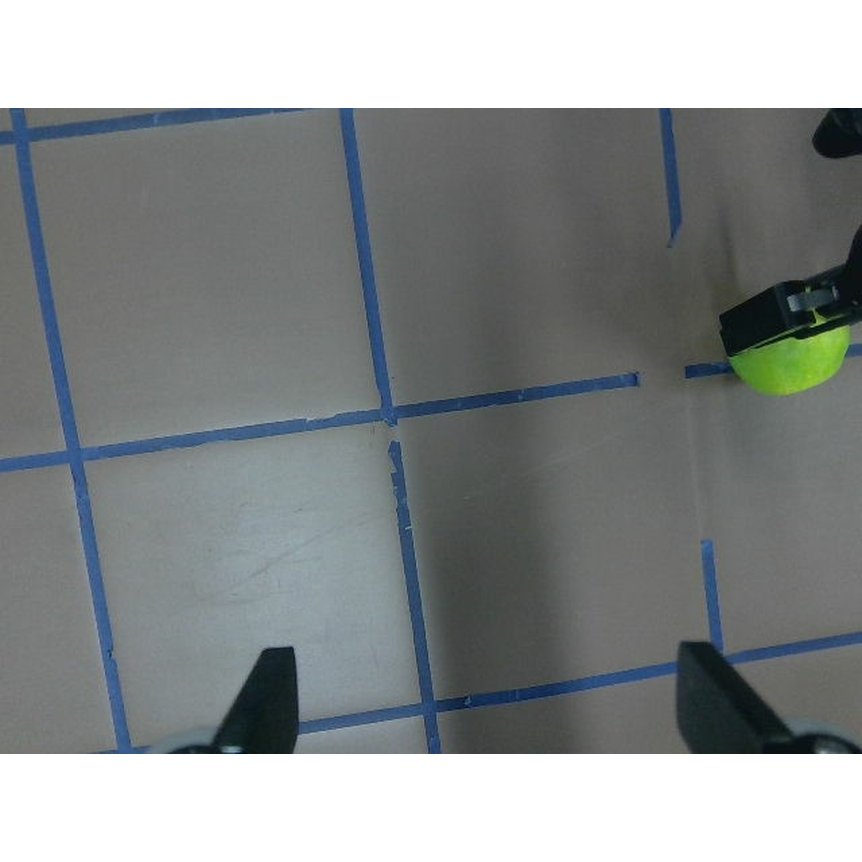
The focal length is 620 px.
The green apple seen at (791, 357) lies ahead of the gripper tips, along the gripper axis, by 280 mm.
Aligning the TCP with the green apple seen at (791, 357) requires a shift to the right.
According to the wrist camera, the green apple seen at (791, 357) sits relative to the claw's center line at 79 mm up.
